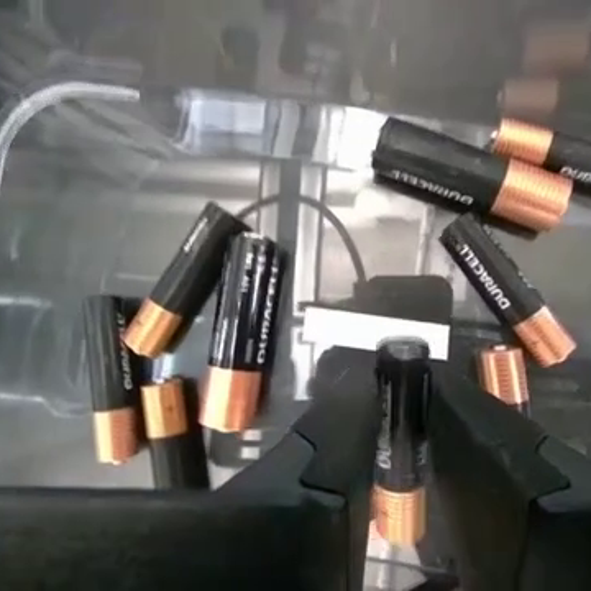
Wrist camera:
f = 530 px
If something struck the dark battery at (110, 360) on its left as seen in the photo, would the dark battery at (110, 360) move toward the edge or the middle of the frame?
The middle
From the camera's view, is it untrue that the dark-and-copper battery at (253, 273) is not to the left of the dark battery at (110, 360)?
No
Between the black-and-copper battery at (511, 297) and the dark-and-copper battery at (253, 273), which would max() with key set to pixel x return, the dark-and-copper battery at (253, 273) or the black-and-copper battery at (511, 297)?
The black-and-copper battery
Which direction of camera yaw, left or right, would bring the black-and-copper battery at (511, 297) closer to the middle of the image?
Right
